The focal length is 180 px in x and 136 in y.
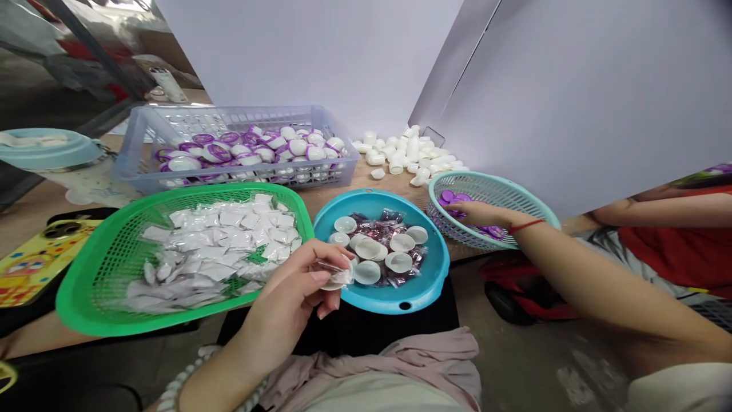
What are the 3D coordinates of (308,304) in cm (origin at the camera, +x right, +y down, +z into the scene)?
(-5.7, 13.1, 18.4)

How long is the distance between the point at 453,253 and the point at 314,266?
0.35 meters

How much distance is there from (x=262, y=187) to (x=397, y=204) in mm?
277

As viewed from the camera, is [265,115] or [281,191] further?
[265,115]

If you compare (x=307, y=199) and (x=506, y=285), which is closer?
(x=307, y=199)

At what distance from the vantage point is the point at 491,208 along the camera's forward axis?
343 mm

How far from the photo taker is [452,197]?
537 millimetres

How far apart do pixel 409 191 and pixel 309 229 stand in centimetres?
36.0

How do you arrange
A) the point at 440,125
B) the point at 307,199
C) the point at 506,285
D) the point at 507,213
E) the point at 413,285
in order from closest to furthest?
the point at 413,285 → the point at 507,213 → the point at 307,199 → the point at 440,125 → the point at 506,285

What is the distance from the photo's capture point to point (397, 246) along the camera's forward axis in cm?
34.1

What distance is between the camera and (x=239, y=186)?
1.113 feet

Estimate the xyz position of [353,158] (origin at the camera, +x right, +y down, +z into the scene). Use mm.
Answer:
(-25, -154, 420)

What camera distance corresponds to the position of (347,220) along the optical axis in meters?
0.37

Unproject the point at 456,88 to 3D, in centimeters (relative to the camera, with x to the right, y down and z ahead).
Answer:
(31.4, -54.4, 61.2)

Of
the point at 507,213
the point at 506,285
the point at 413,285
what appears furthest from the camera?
the point at 506,285

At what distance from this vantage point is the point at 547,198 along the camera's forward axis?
137.8 centimetres

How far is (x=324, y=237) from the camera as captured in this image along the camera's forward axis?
0.34 metres

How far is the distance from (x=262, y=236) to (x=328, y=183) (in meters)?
0.25

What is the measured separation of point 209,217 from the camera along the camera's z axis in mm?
330

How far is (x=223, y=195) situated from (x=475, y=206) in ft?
1.64

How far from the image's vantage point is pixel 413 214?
38.4 centimetres

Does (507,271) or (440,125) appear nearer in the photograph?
(440,125)

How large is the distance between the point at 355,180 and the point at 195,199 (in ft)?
1.24
